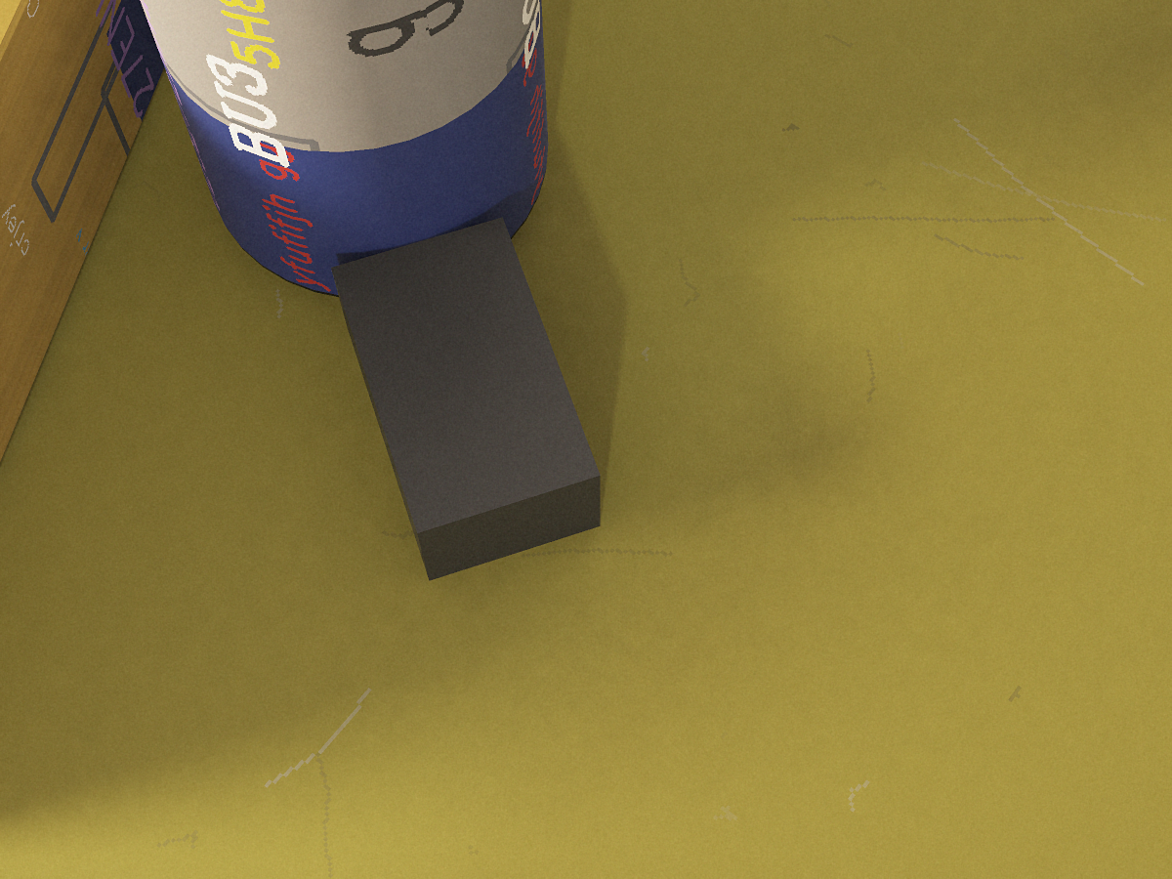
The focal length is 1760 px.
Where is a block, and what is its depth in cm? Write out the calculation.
Location: (469, 397)
Opposite edges: (421, 241), (522, 550)
Apparent span = √((522 − 421)² + (550 − 241)²) = 325 px
True span ≈ 5.8 cm
Depth = focal length × true span / apparent span = 1760 × 5.8 / 325 = 31.4 cm
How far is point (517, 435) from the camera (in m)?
0.296
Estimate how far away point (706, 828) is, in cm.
29.0
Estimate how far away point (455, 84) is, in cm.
27.9
